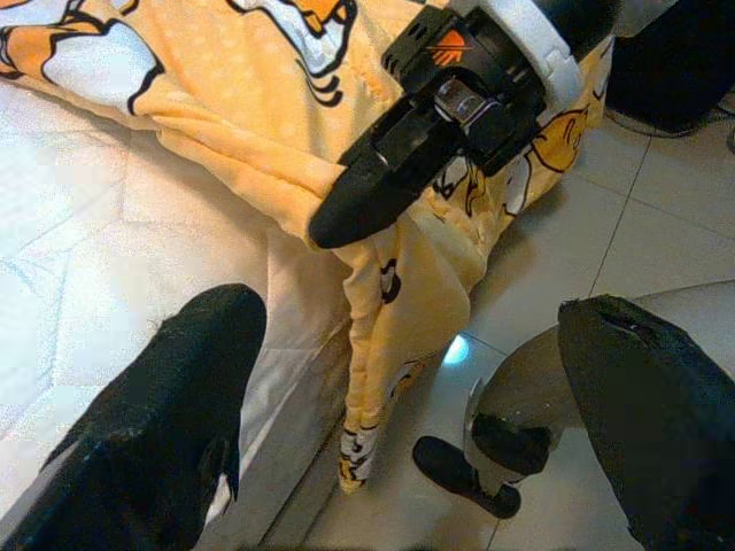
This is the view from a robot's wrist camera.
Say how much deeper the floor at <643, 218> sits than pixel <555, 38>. 89.3 cm.
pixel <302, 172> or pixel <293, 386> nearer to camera Pixel <302, 172>.
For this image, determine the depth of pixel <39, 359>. 26.1 cm.
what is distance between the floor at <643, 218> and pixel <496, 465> 78.3 cm.
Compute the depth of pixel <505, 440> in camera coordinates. 48.1 cm.
